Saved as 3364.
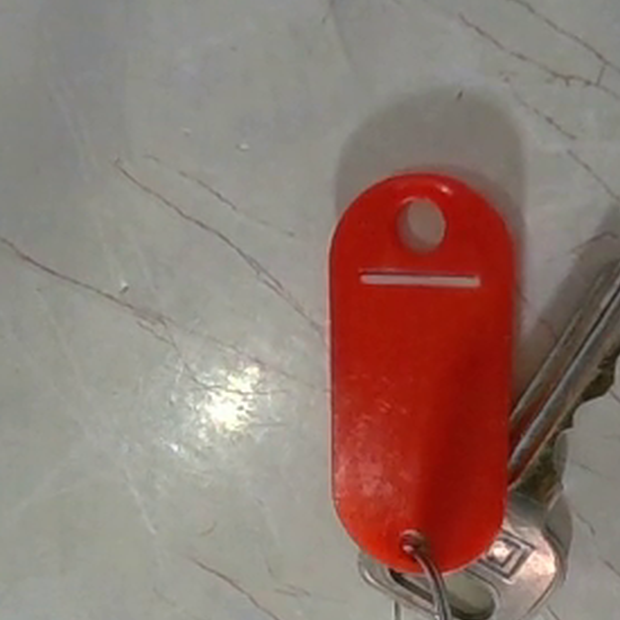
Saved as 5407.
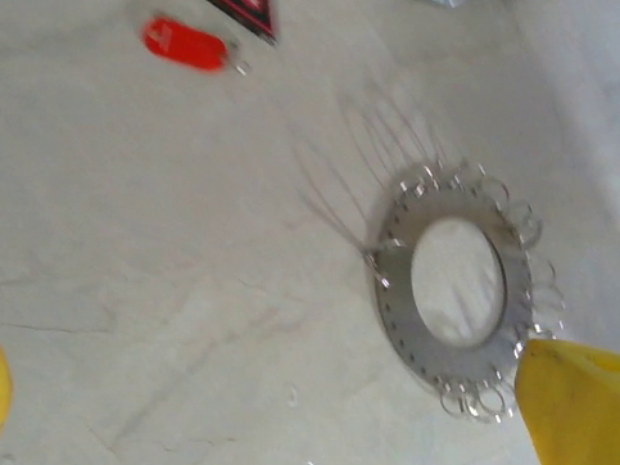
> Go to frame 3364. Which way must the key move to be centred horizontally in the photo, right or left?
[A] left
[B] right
[A]
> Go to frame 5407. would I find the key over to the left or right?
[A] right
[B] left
[B]
